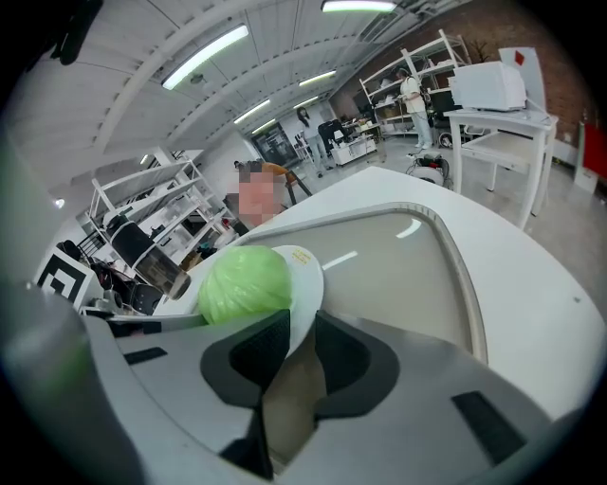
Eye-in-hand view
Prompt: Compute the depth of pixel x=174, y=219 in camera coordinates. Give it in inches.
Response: 66.1

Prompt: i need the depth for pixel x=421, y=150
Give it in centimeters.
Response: 190.5

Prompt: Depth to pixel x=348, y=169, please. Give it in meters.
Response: 2.766

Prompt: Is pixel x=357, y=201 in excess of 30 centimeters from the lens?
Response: Nope.

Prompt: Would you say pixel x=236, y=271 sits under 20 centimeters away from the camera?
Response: Yep.

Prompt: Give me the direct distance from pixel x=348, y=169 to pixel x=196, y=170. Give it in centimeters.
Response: 314.4

